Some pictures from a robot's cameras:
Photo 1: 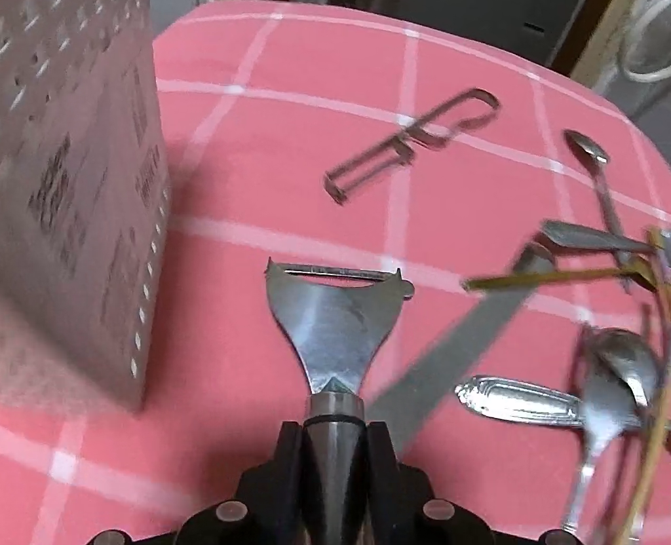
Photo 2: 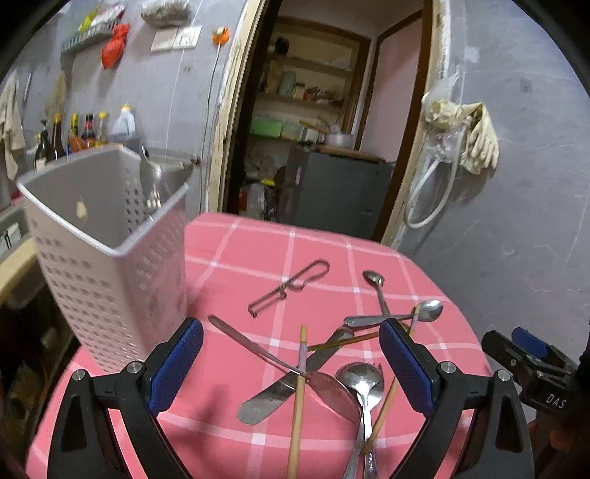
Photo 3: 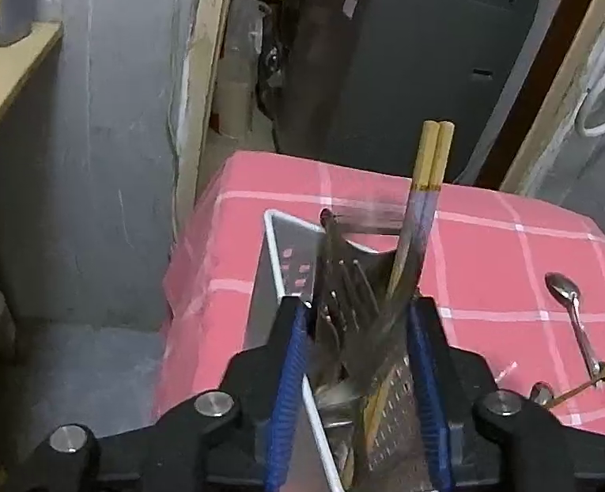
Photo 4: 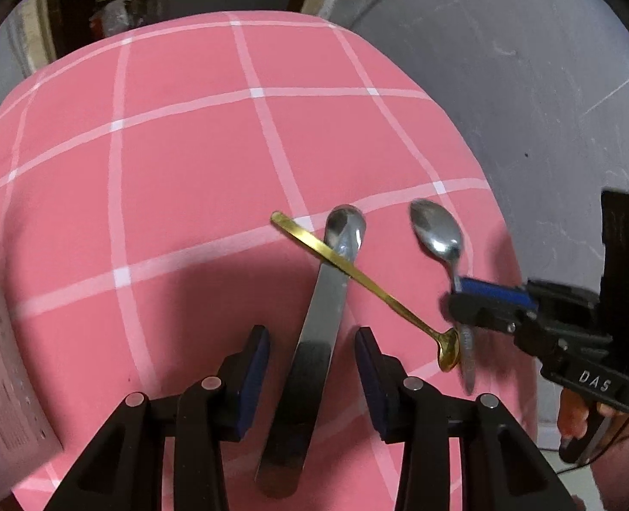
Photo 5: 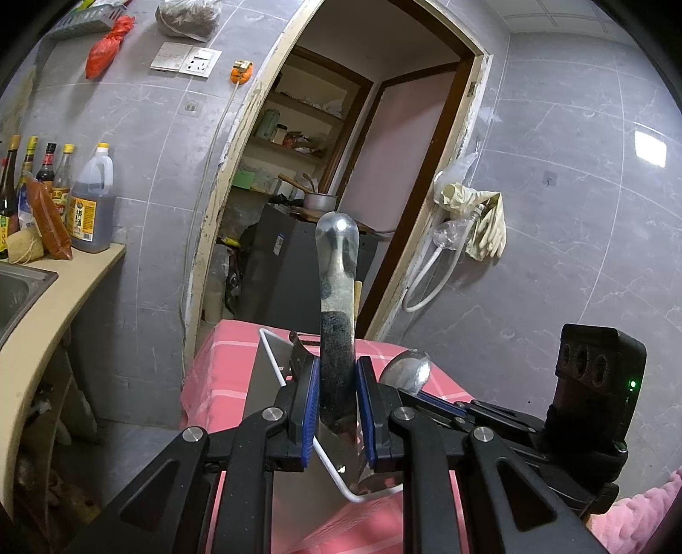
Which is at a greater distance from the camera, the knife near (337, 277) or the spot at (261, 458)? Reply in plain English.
The knife near (337, 277), by depth.
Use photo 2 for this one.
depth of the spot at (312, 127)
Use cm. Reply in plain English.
It's about 133.7cm away.
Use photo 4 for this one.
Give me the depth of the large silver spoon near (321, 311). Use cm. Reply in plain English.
I'd say 12.6cm.
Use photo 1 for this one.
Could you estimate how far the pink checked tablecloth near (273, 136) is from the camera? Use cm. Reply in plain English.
I'd say 20.0cm.
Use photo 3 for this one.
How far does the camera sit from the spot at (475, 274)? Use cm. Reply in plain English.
42.4cm.
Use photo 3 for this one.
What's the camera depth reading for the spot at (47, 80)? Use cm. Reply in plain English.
Roughly 66.9cm from the viewpoint.
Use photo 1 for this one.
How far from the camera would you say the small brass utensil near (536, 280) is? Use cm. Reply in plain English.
Looks like 17.8cm.
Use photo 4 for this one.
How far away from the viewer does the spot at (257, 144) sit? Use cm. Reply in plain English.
Somewhere near 15.3cm.
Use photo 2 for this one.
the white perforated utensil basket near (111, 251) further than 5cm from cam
yes
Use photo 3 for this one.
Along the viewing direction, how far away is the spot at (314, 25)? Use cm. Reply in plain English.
Estimated at 133.0cm.
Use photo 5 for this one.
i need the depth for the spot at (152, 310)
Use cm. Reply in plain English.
Depth: 61.8cm.
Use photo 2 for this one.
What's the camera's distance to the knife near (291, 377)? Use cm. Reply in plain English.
Maybe 18.4cm.
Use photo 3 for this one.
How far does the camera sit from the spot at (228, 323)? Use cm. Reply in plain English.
34.8cm or so.
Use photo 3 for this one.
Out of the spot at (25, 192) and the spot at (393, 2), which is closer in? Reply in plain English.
The spot at (25, 192).
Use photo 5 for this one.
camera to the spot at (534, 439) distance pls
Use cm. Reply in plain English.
Looks like 12.3cm.
